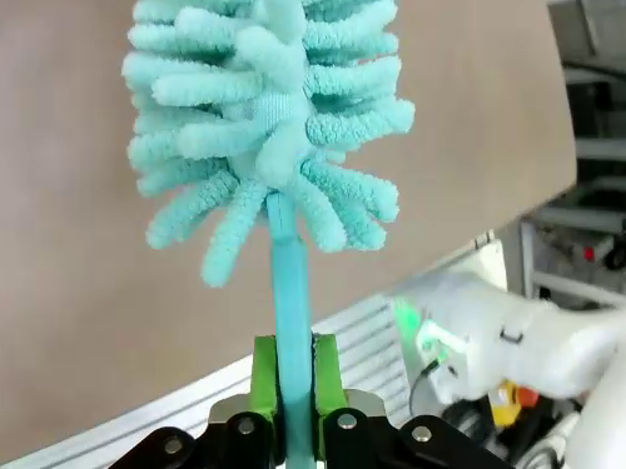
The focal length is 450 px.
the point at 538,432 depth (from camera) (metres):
0.73
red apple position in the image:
red apple not visible
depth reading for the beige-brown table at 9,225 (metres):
0.29
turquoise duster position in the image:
272,99
